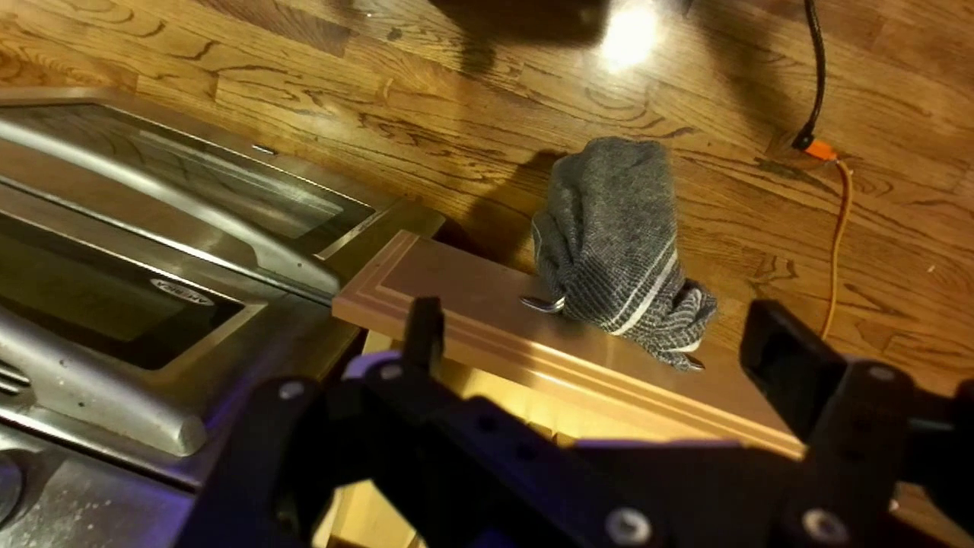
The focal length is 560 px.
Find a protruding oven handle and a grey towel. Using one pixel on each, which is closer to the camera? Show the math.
Protruding oven handle: pixel (278, 259), depth ~ 65.0 cm
Grey towel: pixel (603, 229), depth ~ 40.7 cm
Comparison: 40.7 < 65.0
Closer: grey towel
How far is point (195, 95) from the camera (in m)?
1.182
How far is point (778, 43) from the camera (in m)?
1.063
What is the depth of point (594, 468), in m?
0.080
